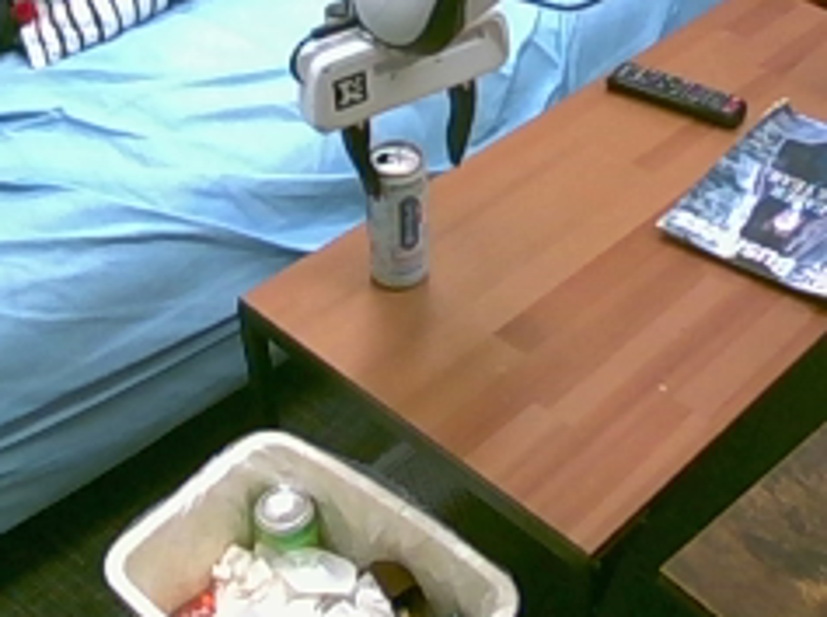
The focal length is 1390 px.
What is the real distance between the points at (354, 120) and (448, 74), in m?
0.095
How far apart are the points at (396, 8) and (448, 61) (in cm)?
22.5
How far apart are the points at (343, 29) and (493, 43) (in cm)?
15.0
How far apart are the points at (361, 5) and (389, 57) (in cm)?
17.1
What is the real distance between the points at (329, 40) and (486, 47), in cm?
15.3
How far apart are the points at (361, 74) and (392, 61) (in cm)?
3.1
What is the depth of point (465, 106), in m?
1.277
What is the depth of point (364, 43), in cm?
117.2
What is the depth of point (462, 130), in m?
1.290
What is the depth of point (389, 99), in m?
1.213
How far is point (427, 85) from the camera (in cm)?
122.9
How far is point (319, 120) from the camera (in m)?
1.183
